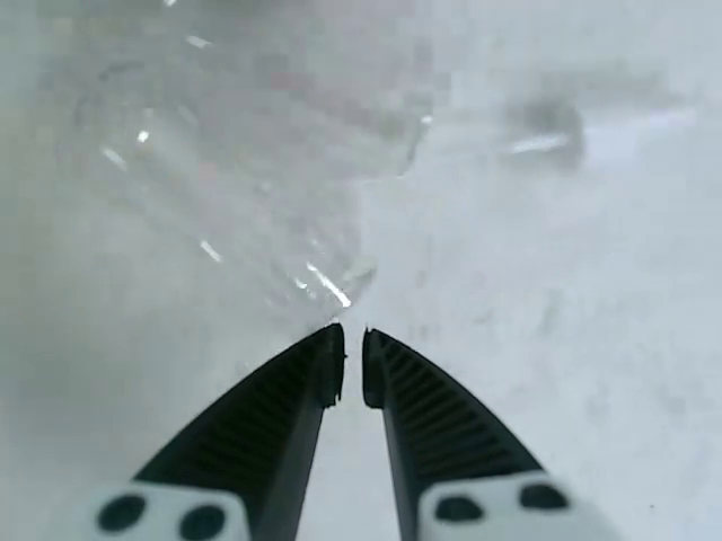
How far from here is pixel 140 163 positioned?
17.6 centimetres

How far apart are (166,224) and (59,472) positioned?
12.2cm

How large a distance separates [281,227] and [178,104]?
5.3 centimetres

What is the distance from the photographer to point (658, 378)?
19.9 centimetres

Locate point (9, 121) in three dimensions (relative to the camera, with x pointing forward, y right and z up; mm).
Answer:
(172, -123, 51)

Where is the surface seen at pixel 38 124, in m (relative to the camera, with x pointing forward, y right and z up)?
(0.172, -0.113, 0.050)

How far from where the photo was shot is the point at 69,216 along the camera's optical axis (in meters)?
0.180

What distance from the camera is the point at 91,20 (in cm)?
16.4

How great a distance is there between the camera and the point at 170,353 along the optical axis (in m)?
0.197

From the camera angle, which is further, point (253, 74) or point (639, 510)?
point (639, 510)

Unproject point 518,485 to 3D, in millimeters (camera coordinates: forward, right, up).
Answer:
(80, 23, -34)

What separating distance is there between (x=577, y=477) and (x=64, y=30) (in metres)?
0.252

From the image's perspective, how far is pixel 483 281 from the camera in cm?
18.9

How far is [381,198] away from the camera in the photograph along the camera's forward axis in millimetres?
180

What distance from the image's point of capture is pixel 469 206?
182 millimetres

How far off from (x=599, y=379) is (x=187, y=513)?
171 mm

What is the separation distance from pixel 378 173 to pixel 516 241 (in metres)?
0.056

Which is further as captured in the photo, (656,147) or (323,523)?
(323,523)

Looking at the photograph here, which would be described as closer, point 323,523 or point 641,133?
point 641,133

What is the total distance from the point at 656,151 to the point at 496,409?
0.111m

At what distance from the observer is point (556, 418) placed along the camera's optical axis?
204 millimetres
